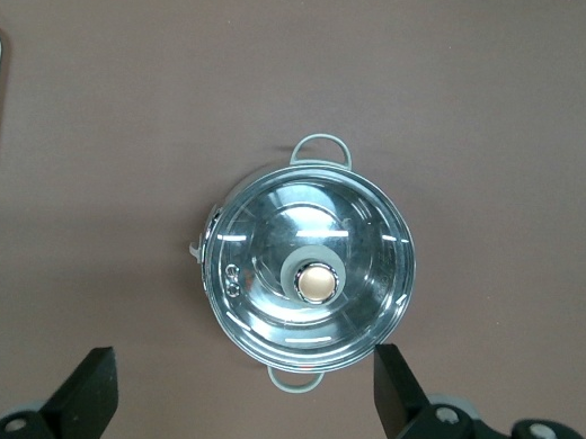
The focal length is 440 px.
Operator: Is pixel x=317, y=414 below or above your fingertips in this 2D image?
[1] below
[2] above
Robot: 1
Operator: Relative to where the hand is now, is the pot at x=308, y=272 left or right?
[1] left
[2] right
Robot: 2
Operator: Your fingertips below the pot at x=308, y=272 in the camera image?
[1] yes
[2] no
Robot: 1
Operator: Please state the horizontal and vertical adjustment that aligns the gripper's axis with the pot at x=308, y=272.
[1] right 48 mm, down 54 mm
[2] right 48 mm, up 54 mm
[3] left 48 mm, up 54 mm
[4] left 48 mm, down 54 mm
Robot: 1
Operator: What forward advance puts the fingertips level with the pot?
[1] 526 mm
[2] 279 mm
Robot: 2
